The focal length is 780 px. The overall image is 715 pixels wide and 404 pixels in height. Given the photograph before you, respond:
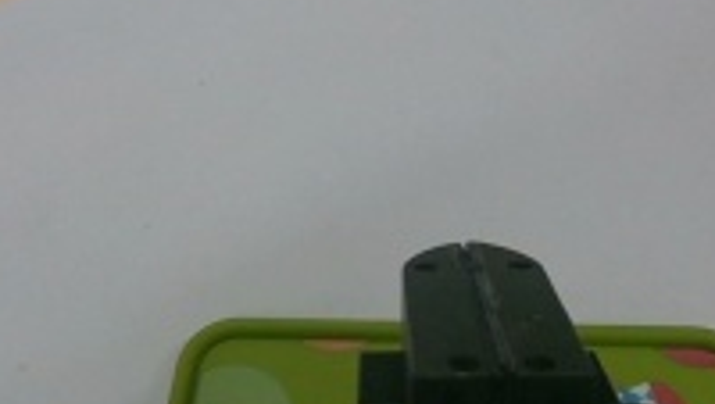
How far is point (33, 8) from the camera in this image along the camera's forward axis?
0.32m

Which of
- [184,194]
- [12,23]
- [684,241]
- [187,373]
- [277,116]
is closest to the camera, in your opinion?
[187,373]

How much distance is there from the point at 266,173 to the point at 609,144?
0.12 meters

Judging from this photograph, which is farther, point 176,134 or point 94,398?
point 176,134

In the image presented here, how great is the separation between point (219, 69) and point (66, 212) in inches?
3.10

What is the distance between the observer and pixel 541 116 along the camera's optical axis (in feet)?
0.90

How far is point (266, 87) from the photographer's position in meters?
0.29

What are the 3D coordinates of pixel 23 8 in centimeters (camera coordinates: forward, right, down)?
(32.2, -13.2, -7.6)

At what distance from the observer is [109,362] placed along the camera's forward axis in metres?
0.22

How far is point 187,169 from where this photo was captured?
0.865 ft

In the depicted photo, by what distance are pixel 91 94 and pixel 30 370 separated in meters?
0.11

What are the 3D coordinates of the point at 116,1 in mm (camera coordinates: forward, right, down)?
(322, -96, -79)

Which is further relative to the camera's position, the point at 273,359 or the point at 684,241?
the point at 684,241

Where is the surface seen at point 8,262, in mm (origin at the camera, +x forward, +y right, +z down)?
(242, -106, 19)

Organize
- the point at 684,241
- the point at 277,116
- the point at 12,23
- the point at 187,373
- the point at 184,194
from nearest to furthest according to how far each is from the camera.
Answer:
1. the point at 187,373
2. the point at 684,241
3. the point at 184,194
4. the point at 277,116
5. the point at 12,23

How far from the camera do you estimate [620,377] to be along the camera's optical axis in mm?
199

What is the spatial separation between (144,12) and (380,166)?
12.4 cm

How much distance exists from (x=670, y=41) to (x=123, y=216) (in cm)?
21.0

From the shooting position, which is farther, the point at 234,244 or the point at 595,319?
the point at 234,244

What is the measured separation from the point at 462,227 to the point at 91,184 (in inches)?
4.82

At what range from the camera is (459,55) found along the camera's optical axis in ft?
0.97

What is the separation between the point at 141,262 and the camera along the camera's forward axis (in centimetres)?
24.0

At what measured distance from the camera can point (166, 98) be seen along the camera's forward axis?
28.6 centimetres
